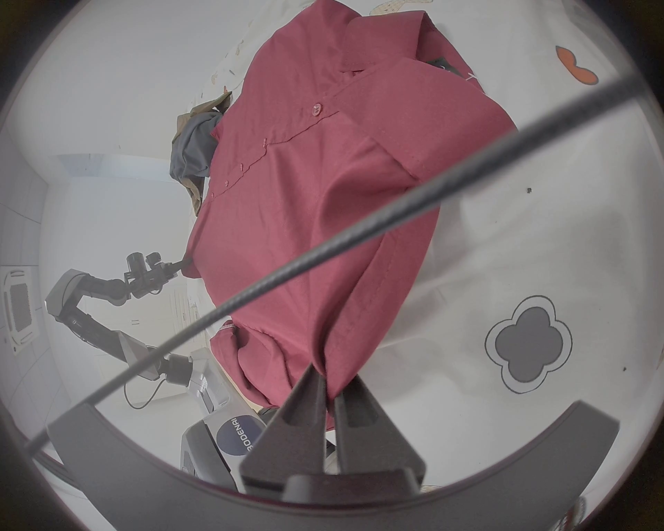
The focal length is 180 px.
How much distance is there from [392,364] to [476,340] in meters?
0.053

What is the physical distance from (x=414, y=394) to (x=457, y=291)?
0.070 m

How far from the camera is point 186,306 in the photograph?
2.081 metres

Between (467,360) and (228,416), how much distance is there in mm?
344

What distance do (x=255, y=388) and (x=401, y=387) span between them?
186 millimetres

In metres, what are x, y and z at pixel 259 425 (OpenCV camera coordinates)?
(-0.113, 0.250, 0.213)

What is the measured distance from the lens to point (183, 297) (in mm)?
2082

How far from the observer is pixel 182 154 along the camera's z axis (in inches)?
16.90

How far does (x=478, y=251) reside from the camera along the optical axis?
0.074 m

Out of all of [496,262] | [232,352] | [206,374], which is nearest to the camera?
[496,262]

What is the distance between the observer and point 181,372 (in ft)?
1.140

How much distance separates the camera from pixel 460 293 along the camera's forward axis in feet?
0.262

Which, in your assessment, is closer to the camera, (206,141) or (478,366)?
(478,366)

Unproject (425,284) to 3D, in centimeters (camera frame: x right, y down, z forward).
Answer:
(5.3, 1.0, 9.3)

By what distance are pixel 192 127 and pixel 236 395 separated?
0.767m

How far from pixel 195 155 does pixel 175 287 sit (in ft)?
8.101

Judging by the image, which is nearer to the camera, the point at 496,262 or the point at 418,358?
the point at 496,262

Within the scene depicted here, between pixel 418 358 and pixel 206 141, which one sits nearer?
pixel 418 358

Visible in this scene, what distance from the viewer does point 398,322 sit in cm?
10.2

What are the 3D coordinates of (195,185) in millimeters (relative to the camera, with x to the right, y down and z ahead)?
(-508, -304, 540)

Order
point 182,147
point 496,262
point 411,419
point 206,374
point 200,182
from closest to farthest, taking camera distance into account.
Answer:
1. point 496,262
2. point 411,419
3. point 206,374
4. point 182,147
5. point 200,182

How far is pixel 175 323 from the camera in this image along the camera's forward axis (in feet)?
6.387

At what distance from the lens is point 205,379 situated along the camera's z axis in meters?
0.346
